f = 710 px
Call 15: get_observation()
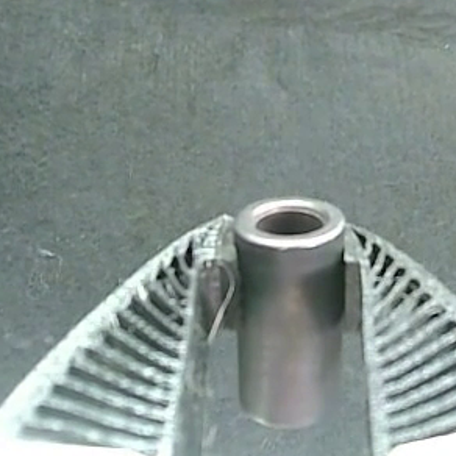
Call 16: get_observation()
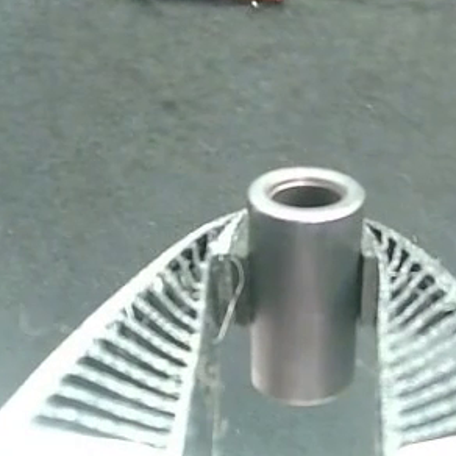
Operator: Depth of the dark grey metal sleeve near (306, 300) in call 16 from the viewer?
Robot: 4.8 inches
